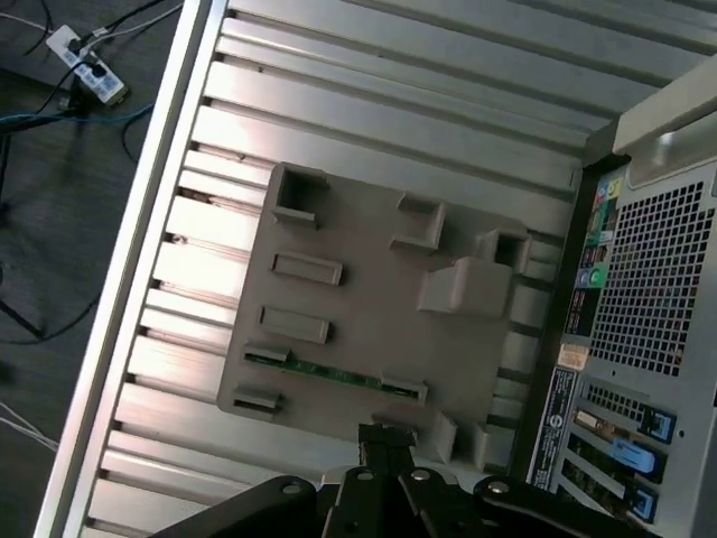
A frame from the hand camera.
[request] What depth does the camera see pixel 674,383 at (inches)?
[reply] 9.0 inches
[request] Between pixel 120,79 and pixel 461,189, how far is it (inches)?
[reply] 46.5 inches
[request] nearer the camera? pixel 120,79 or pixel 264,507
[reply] Pixel 264,507
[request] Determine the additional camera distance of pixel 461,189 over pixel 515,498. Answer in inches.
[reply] 10.4 inches
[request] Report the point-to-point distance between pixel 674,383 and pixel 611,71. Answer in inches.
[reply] 11.2 inches
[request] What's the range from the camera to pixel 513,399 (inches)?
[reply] 14.5 inches
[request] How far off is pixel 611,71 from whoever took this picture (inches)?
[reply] 15.0 inches
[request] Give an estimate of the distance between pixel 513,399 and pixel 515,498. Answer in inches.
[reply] 11.1 inches
